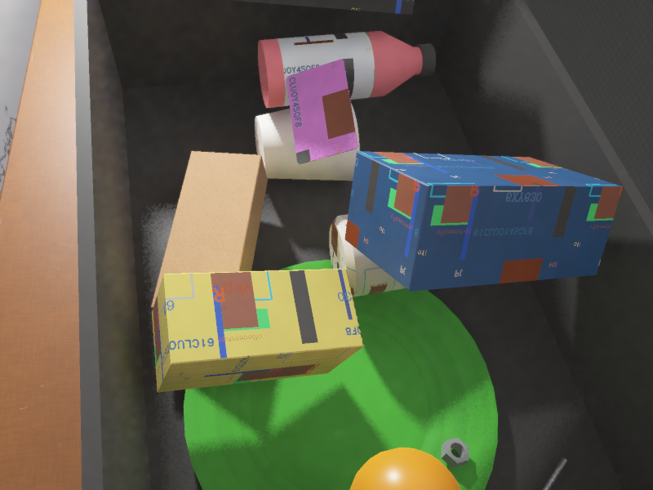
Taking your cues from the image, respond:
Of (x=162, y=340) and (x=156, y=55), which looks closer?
(x=162, y=340)

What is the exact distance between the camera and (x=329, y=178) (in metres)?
0.575

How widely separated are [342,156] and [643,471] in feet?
1.212

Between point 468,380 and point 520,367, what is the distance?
0.203 ft

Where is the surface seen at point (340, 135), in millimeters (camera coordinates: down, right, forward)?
(-91, 12, 473)

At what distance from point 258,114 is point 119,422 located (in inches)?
15.56

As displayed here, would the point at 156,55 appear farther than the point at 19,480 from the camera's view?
Yes

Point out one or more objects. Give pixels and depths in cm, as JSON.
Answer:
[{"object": "bottle", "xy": [359, 54], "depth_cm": 51.5}, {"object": "box", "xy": [477, 219], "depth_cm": 35.4}, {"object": "plate", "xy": [353, 405], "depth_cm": 48.6}]

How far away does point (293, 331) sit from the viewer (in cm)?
38.6

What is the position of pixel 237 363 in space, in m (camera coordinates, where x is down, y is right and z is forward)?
(0.078, -0.059, 0.375)

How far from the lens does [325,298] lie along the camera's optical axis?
0.407 metres

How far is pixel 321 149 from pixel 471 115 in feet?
0.810

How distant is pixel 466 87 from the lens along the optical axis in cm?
64.6

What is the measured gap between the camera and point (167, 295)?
1.200ft

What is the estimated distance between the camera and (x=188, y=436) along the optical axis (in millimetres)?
445

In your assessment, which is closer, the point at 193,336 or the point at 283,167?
the point at 193,336

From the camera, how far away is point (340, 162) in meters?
0.553

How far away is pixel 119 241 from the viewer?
18.09 inches
